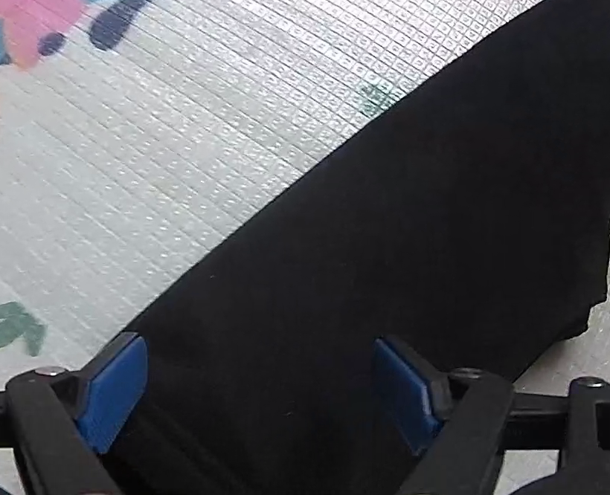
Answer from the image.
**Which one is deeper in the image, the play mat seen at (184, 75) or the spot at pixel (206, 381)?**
the play mat seen at (184, 75)

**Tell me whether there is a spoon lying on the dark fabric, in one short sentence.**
No, there is no spoon on the fabric.

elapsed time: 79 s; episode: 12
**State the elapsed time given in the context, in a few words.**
79 seconds

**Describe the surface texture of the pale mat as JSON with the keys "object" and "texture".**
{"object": "pale mat", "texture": "embossed grid of small squares"}

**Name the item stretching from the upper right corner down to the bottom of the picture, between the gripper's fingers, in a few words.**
A piece of black fabric

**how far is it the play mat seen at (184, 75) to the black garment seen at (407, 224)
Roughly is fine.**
12 cm

